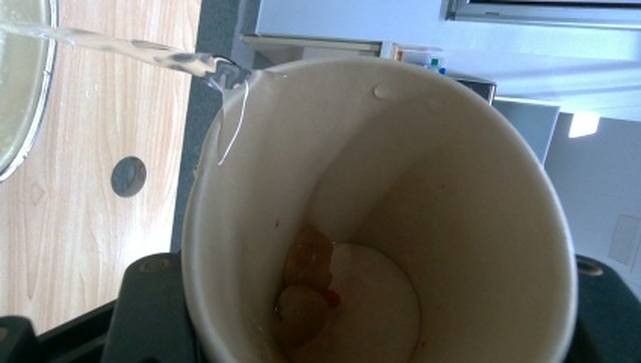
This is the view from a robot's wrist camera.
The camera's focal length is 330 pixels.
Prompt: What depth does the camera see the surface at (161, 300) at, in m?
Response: 0.061 m

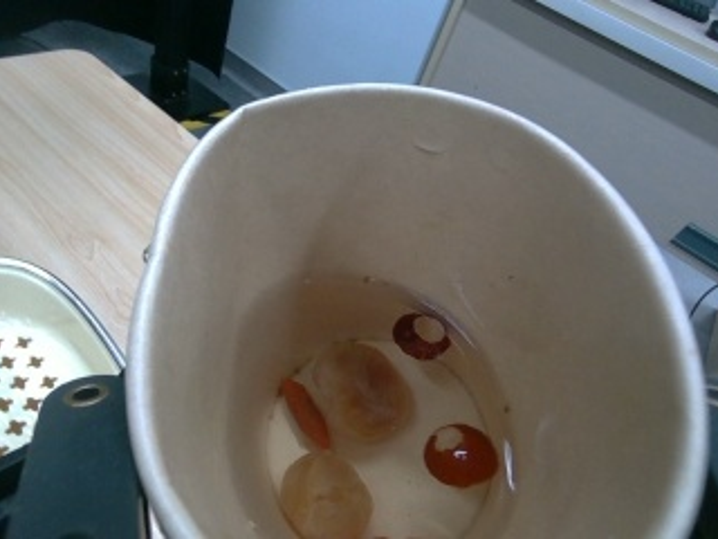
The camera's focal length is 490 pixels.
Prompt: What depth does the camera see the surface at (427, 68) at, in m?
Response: 1.409 m

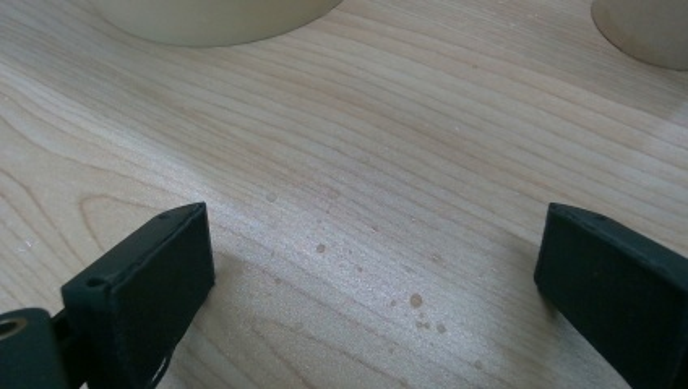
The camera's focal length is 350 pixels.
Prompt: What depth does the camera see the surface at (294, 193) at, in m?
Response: 0.112 m

